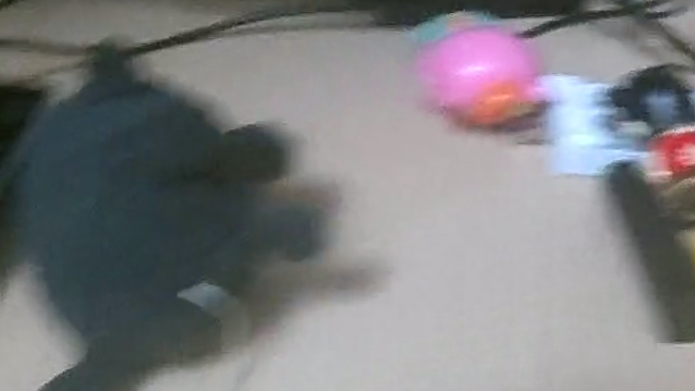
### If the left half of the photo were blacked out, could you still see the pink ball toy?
yes

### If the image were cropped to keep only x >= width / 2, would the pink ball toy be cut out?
no

